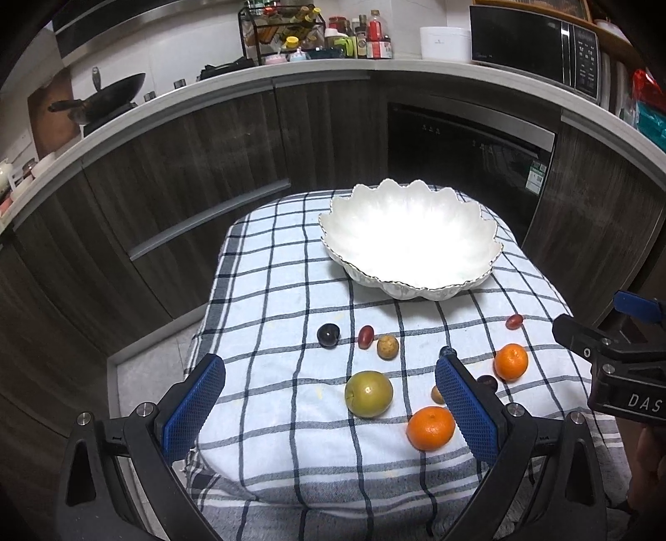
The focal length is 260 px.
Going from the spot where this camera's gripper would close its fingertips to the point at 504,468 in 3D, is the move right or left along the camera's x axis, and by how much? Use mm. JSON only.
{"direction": "right", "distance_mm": 45}

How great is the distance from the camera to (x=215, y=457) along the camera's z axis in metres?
0.208

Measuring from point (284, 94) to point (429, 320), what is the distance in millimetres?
713

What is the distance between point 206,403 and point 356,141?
0.944 meters

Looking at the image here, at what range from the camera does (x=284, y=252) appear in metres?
0.435

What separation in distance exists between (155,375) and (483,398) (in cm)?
108.6

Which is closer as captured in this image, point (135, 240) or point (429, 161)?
point (135, 240)

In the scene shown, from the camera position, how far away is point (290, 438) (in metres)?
0.224

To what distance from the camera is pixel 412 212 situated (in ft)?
1.502

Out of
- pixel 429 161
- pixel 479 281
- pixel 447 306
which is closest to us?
pixel 479 281

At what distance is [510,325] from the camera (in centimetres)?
28.1

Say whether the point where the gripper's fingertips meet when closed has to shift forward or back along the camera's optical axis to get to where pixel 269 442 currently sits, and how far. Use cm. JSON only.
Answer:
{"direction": "forward", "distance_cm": 9.0}

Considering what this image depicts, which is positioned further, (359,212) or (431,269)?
(359,212)

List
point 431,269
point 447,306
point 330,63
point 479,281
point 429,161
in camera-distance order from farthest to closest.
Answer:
point 429,161 → point 330,63 → point 431,269 → point 447,306 → point 479,281

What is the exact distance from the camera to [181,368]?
82.1cm

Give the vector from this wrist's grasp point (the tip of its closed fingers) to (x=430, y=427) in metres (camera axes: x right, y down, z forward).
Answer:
(0.090, 0.095, 0.061)

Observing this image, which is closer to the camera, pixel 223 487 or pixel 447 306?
pixel 223 487

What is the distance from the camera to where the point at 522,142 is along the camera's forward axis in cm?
42.2

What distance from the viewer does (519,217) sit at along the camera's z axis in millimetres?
540

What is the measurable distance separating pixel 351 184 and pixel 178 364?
975 mm

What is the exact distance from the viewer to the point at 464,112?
513 millimetres

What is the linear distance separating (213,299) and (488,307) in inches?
16.03

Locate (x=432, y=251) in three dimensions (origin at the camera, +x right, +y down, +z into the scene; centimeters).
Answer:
(17.1, -5.4, 40.0)

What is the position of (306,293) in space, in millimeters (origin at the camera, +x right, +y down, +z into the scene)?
(-34, 14, 367)

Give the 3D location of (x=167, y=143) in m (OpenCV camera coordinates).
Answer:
(-0.432, -0.374, 0.504)

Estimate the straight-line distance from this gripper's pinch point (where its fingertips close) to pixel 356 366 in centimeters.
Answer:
16.6

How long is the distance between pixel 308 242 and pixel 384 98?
0.695 meters
